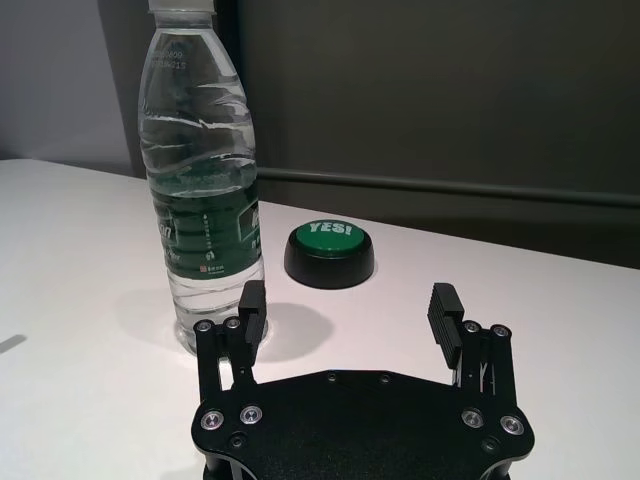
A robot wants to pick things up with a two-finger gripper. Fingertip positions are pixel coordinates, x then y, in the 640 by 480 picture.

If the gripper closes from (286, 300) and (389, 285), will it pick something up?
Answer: No

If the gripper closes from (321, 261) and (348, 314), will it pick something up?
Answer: No

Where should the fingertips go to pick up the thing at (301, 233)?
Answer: [[281, 264], [376, 259]]

